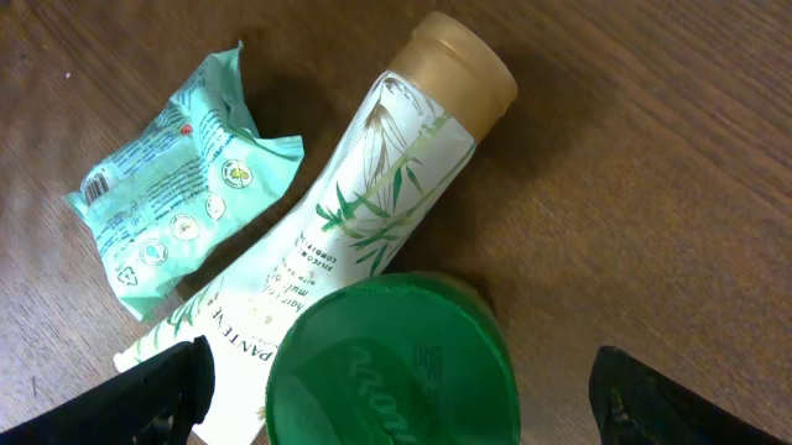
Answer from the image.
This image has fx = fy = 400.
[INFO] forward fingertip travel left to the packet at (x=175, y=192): 95mm
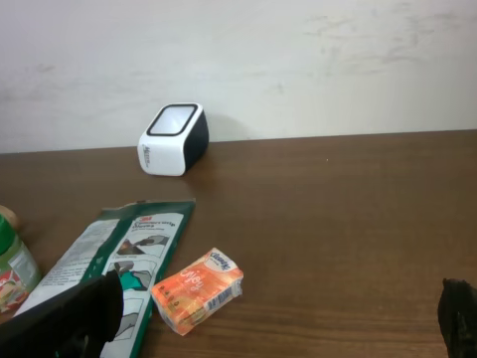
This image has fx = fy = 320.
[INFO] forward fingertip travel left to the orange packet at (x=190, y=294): 142mm
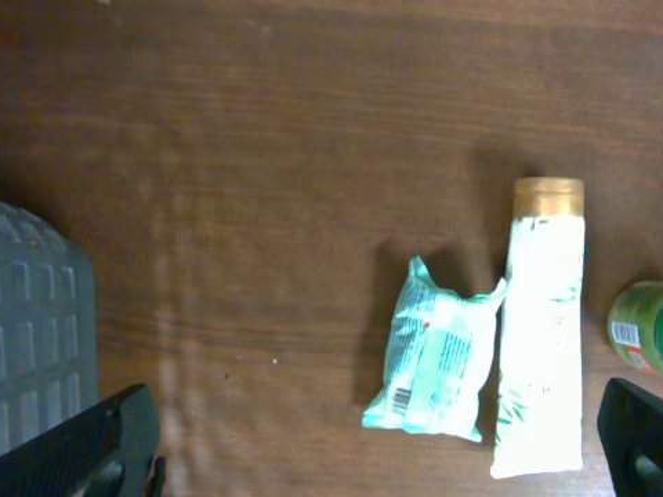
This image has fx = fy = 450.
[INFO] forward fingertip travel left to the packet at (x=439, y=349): 177mm
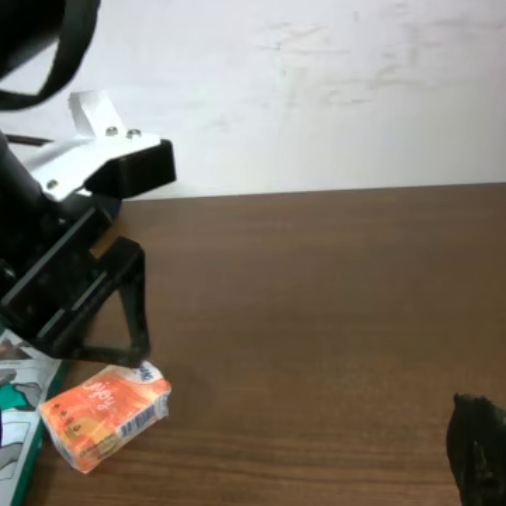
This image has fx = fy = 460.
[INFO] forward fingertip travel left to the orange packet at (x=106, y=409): 146mm
